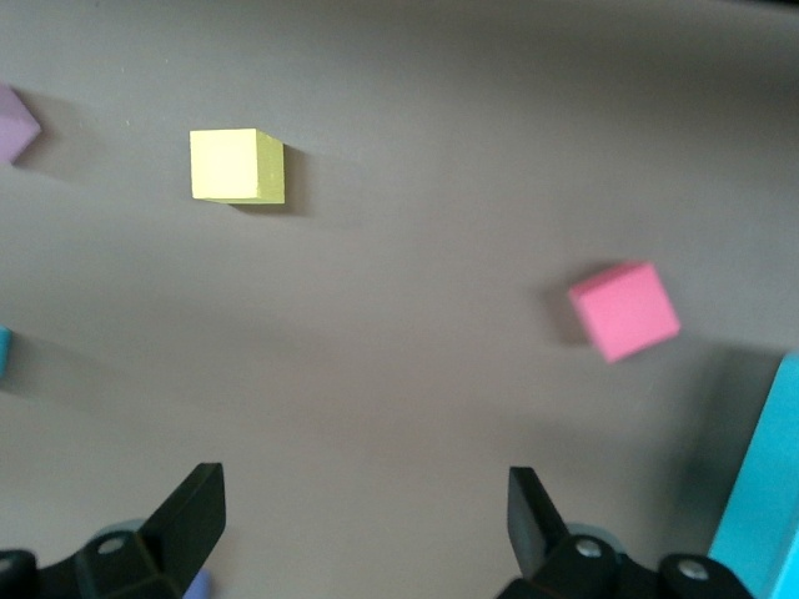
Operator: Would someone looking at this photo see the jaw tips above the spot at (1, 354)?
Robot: No.
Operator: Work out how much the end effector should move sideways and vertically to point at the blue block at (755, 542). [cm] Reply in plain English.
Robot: You point straight at the blue block at (755, 542) after moving 29.8 cm to the right and 16.0 cm down.
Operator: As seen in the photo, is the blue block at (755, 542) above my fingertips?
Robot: No.
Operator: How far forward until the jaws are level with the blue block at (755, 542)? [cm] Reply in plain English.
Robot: The blue block at (755, 542) lies ahead of the gripper tips, along the gripper axis, by 20.4 cm.
